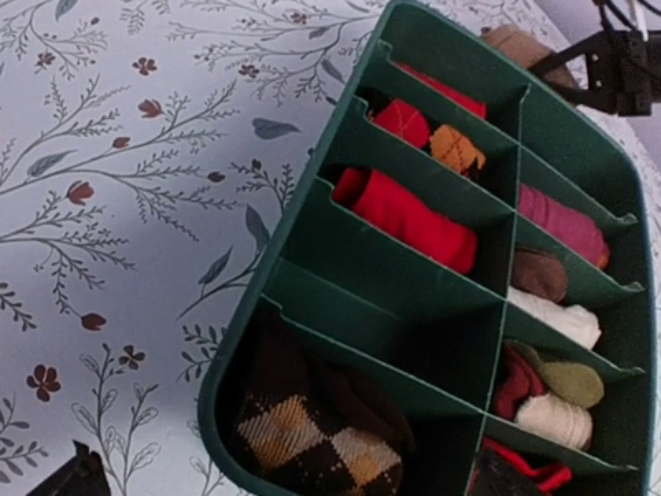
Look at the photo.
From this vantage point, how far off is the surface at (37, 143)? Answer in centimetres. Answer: 23.2 cm
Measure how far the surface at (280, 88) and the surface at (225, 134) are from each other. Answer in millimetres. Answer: 63 mm
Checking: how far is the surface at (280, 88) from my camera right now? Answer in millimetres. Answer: 319 mm
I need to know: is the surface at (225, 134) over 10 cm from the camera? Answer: Yep
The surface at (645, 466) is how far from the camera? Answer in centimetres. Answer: 19.4 cm
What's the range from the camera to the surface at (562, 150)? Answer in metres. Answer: 0.334 m
